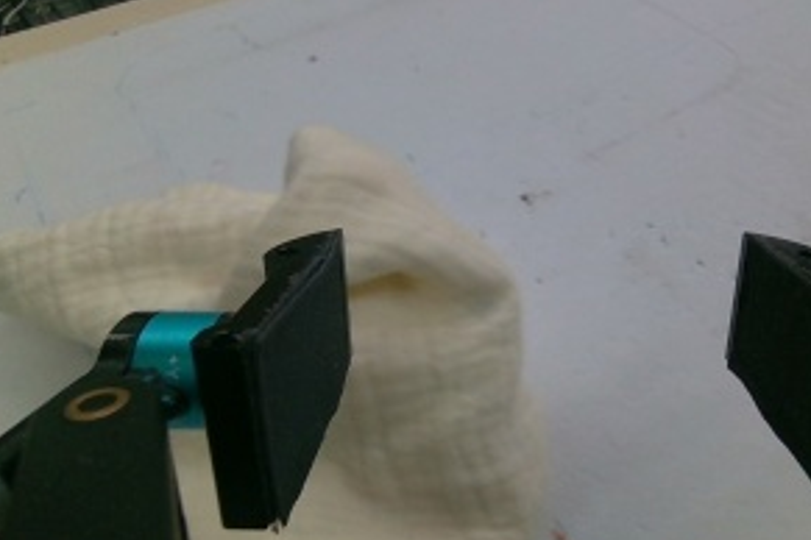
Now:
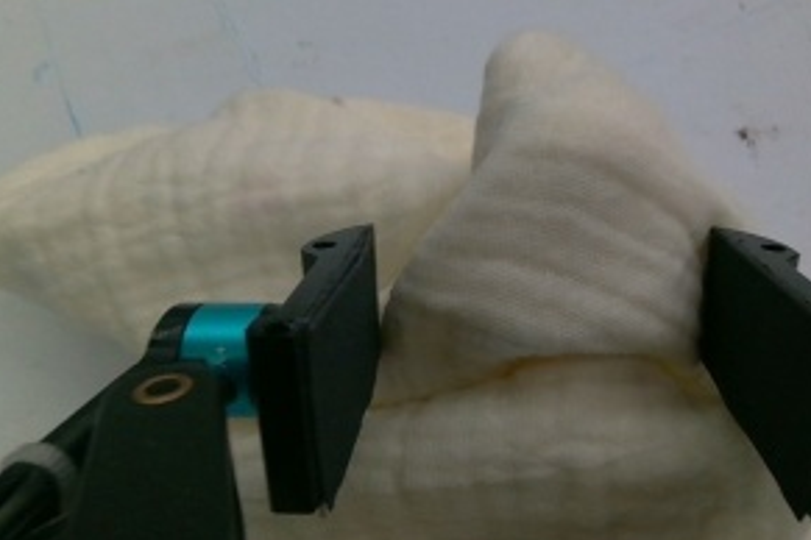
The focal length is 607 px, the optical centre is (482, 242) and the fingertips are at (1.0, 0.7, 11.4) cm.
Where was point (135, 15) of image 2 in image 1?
[92, 151]
